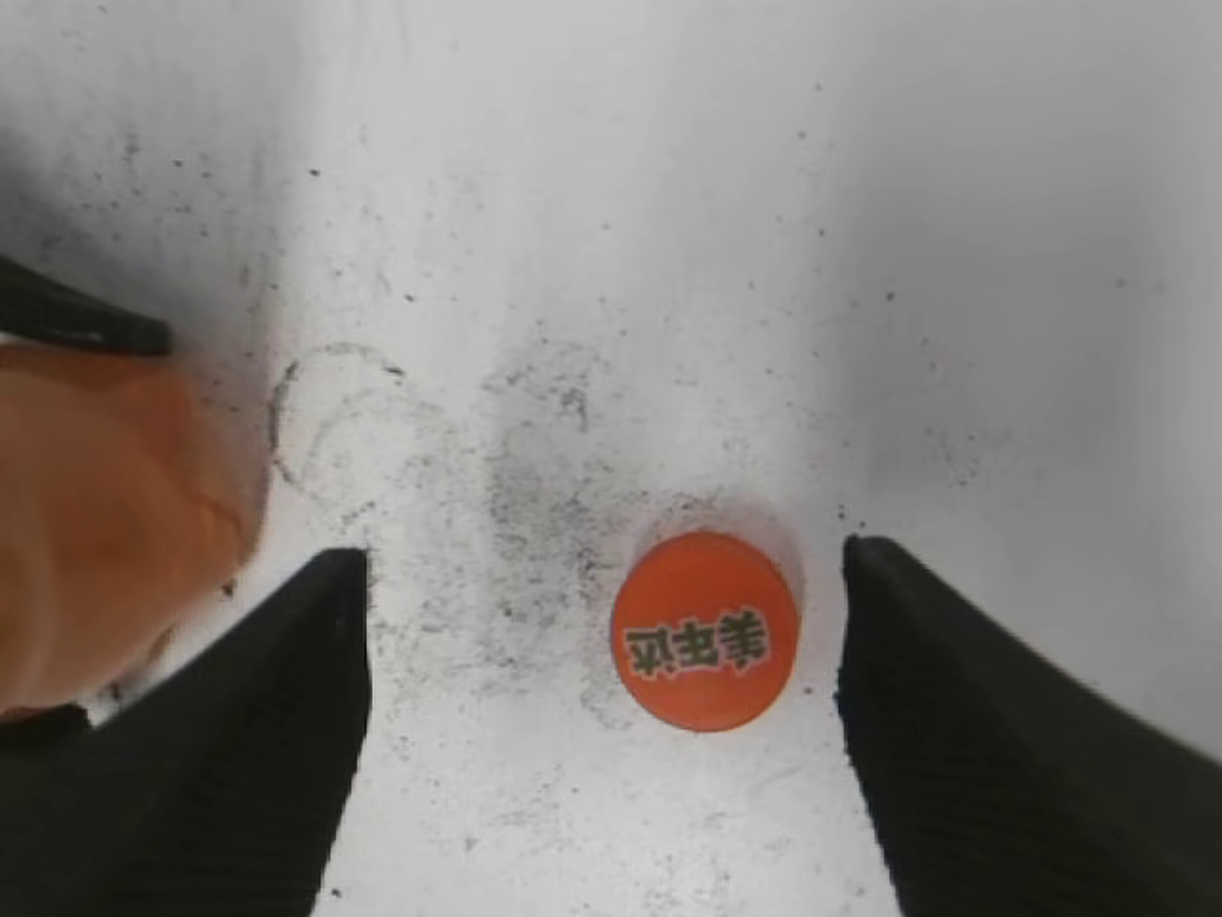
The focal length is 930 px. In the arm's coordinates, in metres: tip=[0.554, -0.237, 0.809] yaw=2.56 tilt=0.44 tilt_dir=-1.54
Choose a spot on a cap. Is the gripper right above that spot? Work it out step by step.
Cap: pixel (705, 633)
Spot straight below the gripper: (639, 582)
Offset right in the image ≈ 0.010 m
Offset up in the image ≈ -0.006 m
Image right, in the arm's axes = (cos(yaw), sin(yaw)) = (cos(2.56), sin(2.56)) = (-0.836, 0.549)
Image up, in the arm's axes = (-sin(yaw), cos(yaw)) = (-0.549, -0.836)
Move = offset right · image right + offset up · image up = 0.010 · (-0.836, 0.549) + (-0.006) · (-0.549, -0.836) = (-0.005, 0.011) m
Target = tip + move = (0.554, -0.237) + (-0.005, 0.011) = (0.549, -0.226) m
Length of the move = √((-0.005)² + 0.011²) = 0.012 m
Lined up (within 0.02 m)? 0.012 < 0.02, so yes
